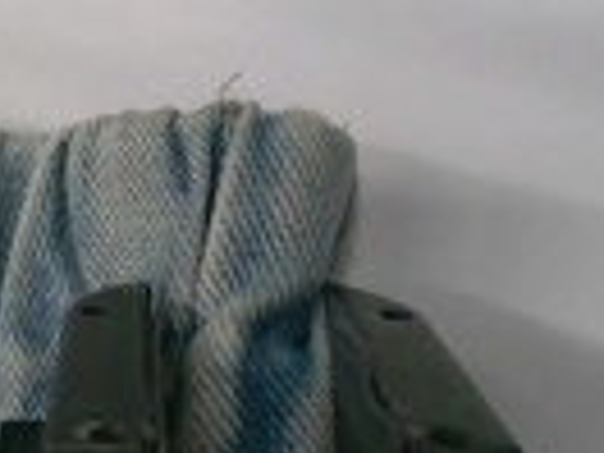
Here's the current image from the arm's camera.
Depth reading at point (519, 70), in centimetres? Answer in JSON.
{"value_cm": 14.9}
Where along the depth axis is the waistband near (244, 313), counting from the camera, in centimetres? Answer in JSON.
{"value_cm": 9.8}
So how far away from us is point (231, 34) in this picture, in centimetres? Answer in JSON.
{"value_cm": 16.5}
Which one's further back, point (409, 395) or point (61, 203)? Answer in JSON.
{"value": "point (61, 203)"}
If I'm looking through this camera, how far away is point (555, 272), in centimetres? Answer in JSON.
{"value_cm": 13.5}
What is the distance between the camera and point (455, 327), in centimetres? Answer in JSON.
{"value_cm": 13.4}
So how far away from us is point (441, 217) in this picture, in centimetres? Answer in JSON.
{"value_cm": 14.2}
